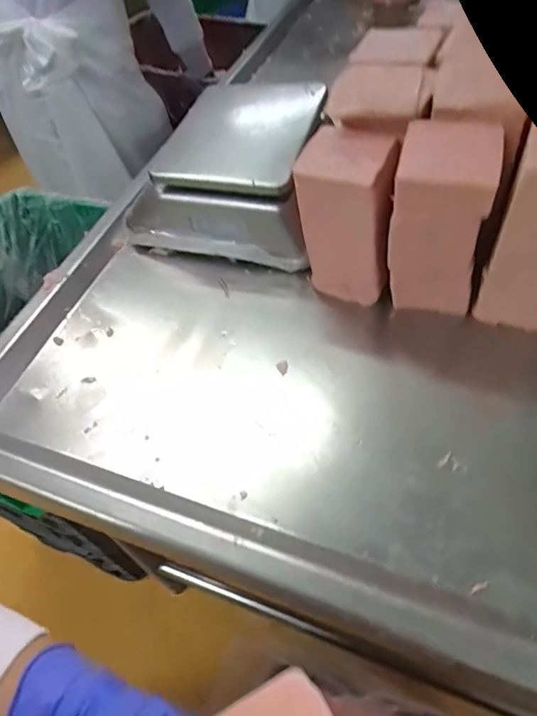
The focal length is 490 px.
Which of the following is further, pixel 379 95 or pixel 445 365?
pixel 445 365

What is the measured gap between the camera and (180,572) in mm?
1060

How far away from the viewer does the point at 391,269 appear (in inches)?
22.34

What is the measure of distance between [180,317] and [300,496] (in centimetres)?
29.5

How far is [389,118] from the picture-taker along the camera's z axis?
511mm

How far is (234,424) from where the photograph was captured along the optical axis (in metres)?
0.548

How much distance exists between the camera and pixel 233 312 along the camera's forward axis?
664 mm

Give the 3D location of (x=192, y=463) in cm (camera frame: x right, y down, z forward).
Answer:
(-8.1, 11.3, 52.7)

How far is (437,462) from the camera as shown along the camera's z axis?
19.39 inches

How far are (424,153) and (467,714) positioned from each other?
2.270 feet

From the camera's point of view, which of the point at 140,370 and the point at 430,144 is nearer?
the point at 430,144

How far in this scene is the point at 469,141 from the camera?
478 mm

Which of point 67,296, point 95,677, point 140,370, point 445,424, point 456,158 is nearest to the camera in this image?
point 95,677

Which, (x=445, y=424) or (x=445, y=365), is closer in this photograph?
(x=445, y=424)

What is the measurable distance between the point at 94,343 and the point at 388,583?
45.7 cm

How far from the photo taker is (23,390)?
0.608m

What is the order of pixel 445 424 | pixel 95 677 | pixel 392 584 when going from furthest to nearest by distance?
pixel 445 424, pixel 392 584, pixel 95 677

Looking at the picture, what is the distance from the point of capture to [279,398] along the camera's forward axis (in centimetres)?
56.6

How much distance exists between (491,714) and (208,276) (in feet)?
2.276

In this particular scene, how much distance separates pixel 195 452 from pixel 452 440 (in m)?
0.270

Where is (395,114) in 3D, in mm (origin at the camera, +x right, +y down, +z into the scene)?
(132, -254, 509)

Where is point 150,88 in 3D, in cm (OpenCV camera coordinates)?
(-32.1, -73.6, 133.8)

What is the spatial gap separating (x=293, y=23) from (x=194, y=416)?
1159 millimetres
